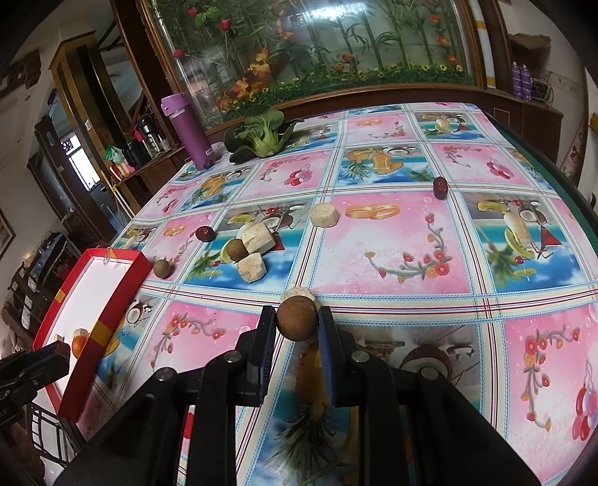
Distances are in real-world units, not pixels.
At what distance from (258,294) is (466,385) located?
0.168 metres

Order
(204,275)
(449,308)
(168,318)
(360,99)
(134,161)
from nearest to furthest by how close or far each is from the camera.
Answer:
(449,308)
(168,318)
(204,275)
(360,99)
(134,161)

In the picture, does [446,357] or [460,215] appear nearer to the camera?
[446,357]

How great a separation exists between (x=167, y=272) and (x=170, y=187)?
1.165ft

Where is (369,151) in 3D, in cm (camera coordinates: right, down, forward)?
(11.2, -15.4, 31.6)

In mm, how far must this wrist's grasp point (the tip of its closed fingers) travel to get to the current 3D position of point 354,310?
45

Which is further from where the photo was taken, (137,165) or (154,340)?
(137,165)

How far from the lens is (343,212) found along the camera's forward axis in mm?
228

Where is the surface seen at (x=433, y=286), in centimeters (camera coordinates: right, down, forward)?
(9.7, 2.4, 14.2)

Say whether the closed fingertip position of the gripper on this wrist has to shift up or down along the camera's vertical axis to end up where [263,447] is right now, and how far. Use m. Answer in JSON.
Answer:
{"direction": "down", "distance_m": 0.078}

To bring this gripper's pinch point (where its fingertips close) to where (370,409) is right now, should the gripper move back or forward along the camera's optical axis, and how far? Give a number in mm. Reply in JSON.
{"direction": "back", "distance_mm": 76}

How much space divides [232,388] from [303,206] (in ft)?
0.710

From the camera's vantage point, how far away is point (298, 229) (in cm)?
23.1

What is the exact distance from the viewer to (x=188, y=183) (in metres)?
0.487

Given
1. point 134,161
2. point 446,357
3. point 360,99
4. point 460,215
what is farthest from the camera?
point 134,161

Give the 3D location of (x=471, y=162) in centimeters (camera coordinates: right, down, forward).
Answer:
(23.9, -12.3, 22.8)

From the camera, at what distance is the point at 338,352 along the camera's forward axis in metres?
0.083

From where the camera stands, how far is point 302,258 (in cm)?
20.1

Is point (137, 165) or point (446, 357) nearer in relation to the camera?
point (446, 357)

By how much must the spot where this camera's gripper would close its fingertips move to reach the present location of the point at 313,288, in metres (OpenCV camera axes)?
(0.012, -0.009, 0.045)

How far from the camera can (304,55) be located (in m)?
0.916

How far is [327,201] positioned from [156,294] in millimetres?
225

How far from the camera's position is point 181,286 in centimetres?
22.7

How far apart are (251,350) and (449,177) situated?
0.275 m

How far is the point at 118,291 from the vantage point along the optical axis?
0.219 m

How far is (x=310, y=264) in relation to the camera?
0.635 feet

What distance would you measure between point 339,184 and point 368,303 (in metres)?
0.165
